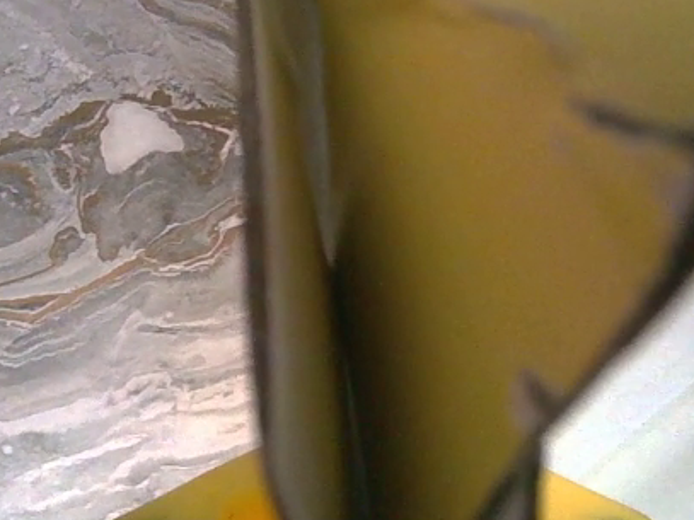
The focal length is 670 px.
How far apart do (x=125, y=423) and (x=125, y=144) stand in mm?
80

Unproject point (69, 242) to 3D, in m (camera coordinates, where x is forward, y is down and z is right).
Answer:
(0.178, -0.005, -0.073)

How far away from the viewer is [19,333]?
178 millimetres

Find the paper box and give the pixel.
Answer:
(495, 137)

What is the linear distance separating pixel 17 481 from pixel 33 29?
0.119 meters

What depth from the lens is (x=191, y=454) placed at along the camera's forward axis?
0.209 meters

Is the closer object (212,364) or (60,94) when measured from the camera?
(60,94)

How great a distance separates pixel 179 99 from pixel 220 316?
2.55 inches

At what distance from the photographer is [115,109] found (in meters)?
0.176

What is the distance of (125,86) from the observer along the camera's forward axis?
17.6 centimetres

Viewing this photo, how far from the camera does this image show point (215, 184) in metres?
0.193

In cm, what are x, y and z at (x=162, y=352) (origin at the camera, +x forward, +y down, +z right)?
(19.8, 2.6, -5.3)

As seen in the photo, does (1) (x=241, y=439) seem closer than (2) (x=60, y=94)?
No

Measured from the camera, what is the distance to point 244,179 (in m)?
0.186

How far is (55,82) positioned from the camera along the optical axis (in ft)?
0.549

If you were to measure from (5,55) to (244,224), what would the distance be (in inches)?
2.83

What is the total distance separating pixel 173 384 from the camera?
0.661 ft
